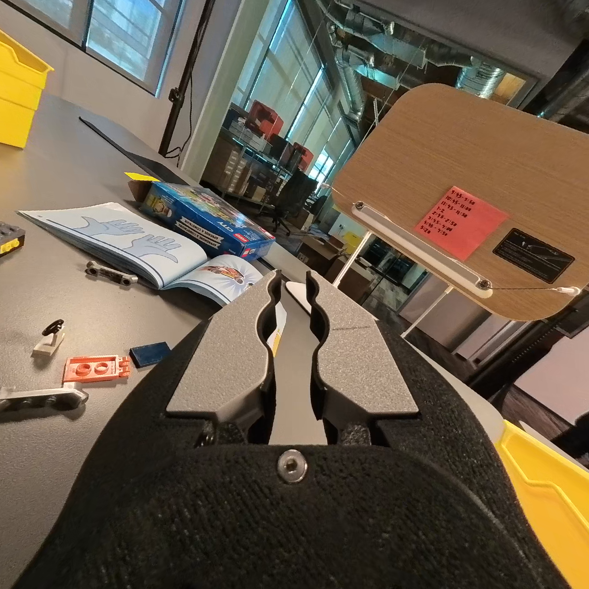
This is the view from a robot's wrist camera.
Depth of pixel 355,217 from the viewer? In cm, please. Its depth is about 37.9 cm.
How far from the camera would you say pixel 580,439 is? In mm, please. Approximately 1630 mm.
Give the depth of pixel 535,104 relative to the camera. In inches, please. About 93.7 in from the camera.
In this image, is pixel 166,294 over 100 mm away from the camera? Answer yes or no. yes
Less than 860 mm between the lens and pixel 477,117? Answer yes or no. yes
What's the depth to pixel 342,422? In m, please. Its depth is about 0.071 m.
